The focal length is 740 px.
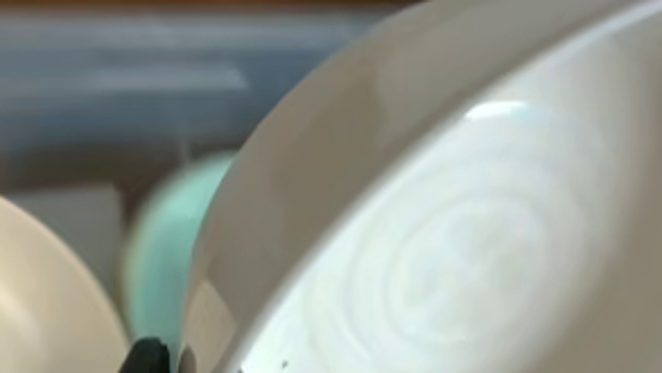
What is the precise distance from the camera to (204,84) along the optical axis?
406mm

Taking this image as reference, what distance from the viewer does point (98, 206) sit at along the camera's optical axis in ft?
1.179

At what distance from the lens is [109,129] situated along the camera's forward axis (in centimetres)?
37.0

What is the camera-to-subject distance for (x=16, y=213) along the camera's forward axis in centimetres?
27.4

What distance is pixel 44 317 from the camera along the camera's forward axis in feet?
0.972

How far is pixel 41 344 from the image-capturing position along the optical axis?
11.79 inches

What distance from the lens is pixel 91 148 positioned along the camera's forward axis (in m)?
0.362

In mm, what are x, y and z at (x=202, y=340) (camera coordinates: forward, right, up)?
(88, -15, -18)

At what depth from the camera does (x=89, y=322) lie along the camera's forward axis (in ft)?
0.960

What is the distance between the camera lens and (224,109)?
41.1 centimetres
